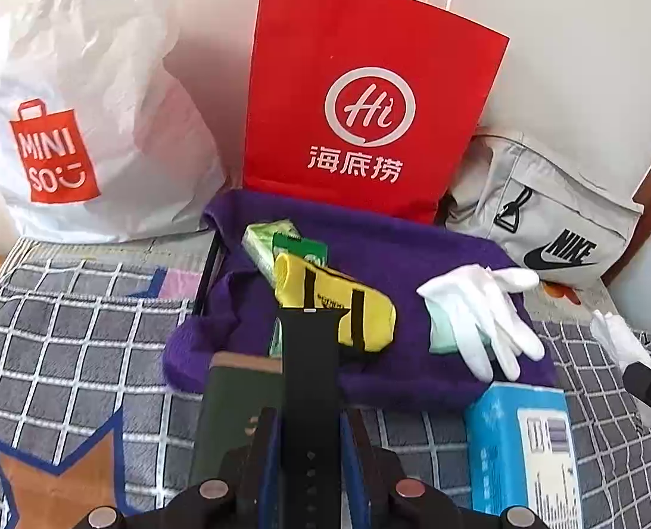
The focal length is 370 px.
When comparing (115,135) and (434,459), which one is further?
(434,459)

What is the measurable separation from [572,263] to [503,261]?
0.138 m

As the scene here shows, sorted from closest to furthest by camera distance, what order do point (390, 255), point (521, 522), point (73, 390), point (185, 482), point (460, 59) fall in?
point (521, 522) → point (185, 482) → point (73, 390) → point (460, 59) → point (390, 255)

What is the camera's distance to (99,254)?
1.076 feet

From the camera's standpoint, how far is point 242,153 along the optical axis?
1.348ft

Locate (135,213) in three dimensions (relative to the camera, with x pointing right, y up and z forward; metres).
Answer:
(-0.177, 0.054, 0.311)

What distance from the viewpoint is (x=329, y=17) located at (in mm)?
263

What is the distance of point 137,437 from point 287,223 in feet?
0.799

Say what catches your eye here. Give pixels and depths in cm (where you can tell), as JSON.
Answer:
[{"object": "yellow pouch", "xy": [345, 305]}, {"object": "black watch strap", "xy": [310, 389], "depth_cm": 12.4}, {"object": "white Miniso bag", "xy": [89, 110], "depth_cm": 21.4}, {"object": "red paper bag", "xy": [363, 115], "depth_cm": 33.2}, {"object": "dark green box", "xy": [234, 420], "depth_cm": 19.3}, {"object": "purple towel", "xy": [374, 246], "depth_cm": 41.5}]

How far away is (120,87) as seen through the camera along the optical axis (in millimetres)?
215

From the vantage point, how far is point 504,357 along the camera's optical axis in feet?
0.907

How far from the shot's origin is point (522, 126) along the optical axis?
0.462 metres

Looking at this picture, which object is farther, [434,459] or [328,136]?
[328,136]

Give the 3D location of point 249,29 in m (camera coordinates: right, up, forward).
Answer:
(-0.081, 0.274, 0.351)

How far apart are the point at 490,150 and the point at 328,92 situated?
0.674 feet

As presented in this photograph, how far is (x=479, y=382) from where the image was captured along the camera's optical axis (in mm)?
293

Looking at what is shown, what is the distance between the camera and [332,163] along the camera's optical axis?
0.371 meters

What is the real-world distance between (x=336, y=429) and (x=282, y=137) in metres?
0.301
